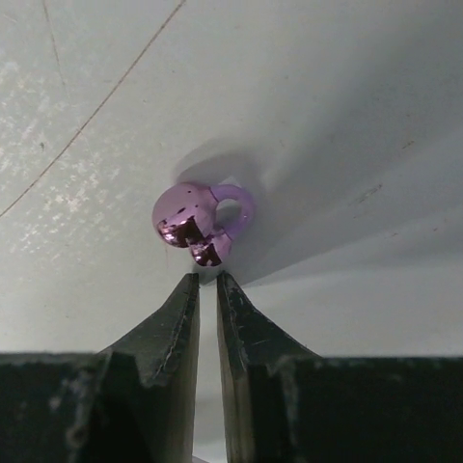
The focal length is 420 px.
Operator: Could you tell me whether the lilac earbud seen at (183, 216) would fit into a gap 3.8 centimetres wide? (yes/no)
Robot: Yes.
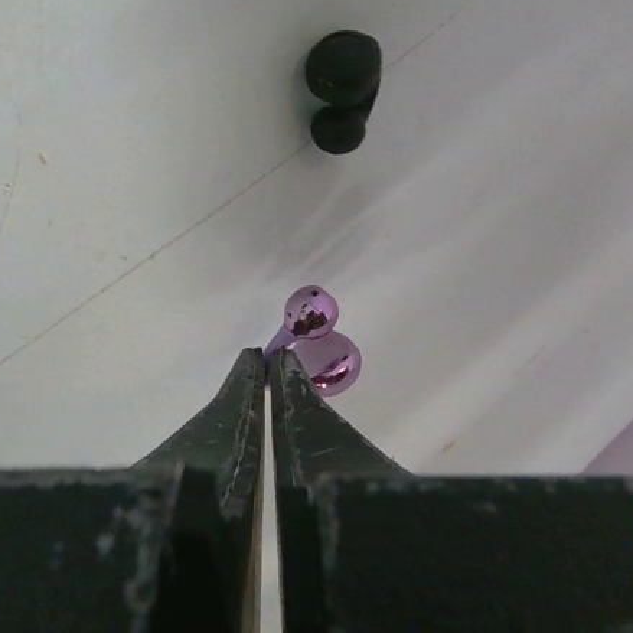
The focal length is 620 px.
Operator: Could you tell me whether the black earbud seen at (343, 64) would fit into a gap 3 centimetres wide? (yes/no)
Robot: Yes.
